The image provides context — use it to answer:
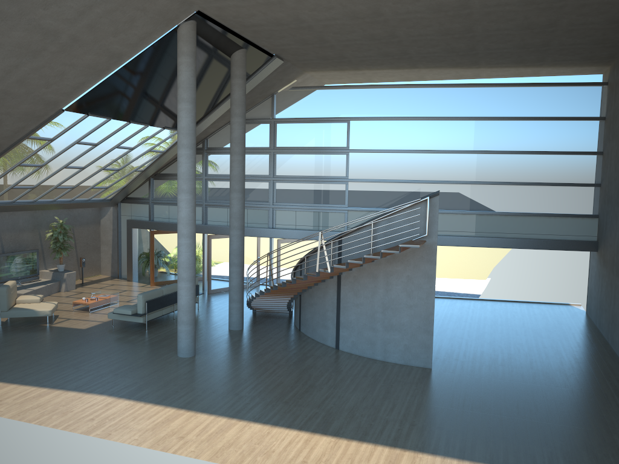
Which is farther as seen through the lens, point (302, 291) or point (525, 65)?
point (525, 65)

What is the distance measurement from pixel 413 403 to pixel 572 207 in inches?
365

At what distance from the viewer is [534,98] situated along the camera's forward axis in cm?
1535

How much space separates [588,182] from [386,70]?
6.62 m

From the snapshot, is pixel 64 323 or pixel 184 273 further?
pixel 64 323

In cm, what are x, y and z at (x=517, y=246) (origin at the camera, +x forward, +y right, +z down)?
(1547, 599, 43)

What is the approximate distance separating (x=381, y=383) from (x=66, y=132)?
930 cm

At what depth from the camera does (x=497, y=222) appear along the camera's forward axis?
51.8ft

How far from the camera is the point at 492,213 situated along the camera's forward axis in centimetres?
1573

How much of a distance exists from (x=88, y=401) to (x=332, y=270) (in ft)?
16.1

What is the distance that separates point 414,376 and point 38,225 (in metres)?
13.8

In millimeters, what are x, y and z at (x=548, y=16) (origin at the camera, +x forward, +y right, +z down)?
(10586, 4721, -4268)

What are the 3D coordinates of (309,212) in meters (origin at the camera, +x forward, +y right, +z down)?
(16.89, -0.01, -0.62)

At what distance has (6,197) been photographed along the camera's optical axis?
592 inches

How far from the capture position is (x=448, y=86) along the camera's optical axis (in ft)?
51.3

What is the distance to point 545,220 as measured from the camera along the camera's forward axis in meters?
15.6

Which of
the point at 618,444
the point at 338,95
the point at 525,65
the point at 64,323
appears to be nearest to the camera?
the point at 618,444

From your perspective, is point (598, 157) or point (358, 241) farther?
point (598, 157)

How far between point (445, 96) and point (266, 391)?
10352 millimetres

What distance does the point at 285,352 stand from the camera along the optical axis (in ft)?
38.8

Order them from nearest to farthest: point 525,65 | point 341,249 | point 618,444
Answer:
point 618,444
point 341,249
point 525,65

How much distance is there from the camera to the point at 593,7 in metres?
10.0

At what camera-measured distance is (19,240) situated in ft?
56.7
